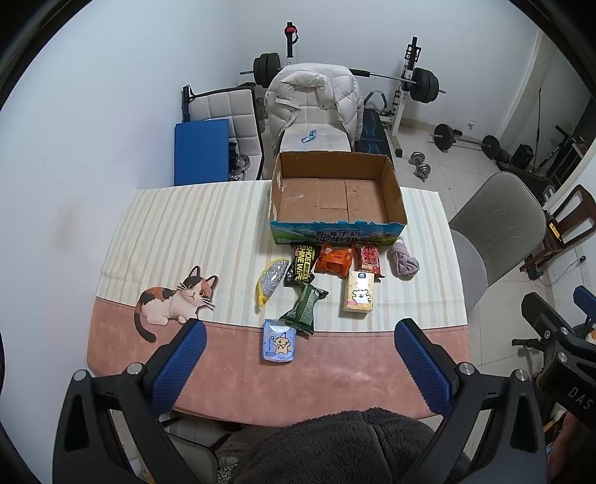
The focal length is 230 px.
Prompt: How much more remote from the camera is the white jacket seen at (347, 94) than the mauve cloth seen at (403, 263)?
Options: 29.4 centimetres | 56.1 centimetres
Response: 56.1 centimetres

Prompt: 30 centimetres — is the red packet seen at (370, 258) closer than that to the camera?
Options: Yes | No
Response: No

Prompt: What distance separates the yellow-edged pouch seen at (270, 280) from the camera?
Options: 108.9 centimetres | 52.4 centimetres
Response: 52.4 centimetres

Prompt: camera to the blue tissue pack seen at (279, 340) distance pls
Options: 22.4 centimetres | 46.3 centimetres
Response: 46.3 centimetres

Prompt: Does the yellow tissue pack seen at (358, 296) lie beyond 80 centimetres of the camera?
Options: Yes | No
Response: No

